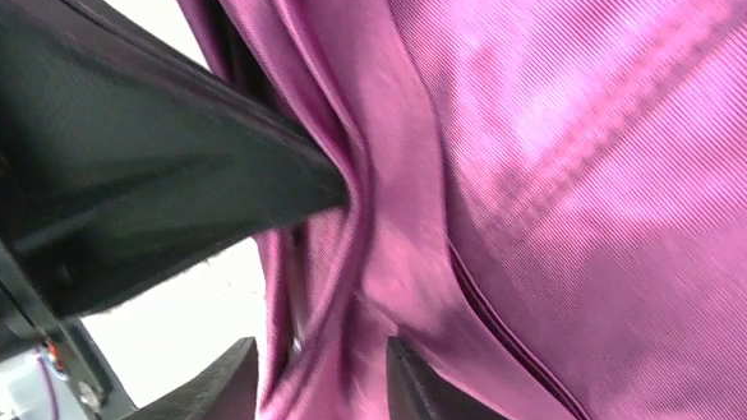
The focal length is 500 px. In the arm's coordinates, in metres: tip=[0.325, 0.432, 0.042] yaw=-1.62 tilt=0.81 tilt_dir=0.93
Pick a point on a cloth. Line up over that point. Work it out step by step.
Cloth: at (533, 133)
Spot straight below the gripper: (359, 324)
Error right in the picture ≈ 0.047 m
Error up in the picture ≈ 0.065 m
Picture right, in the arm's axes = (cos(yaw), sin(yaw)) = (cos(-1.62), sin(-1.62)) = (-0.049, -0.999)
Picture up, in the arm's axes = (-sin(yaw), cos(yaw)) = (0.999, -0.049)
Move = error right × picture right + error up × picture up = 0.047 × (-0.049, -0.999) + 0.065 × (0.999, -0.049) = (0.063, -0.050) m
New position = tip + move = (0.325, 0.432) + (0.063, -0.050) = (0.388, 0.382) m
Length of the move = √(0.063² + (-0.050)²) = 0.080 m
Already lined up (within 0.02 m)? 0.080 ≥ 0.02, so no
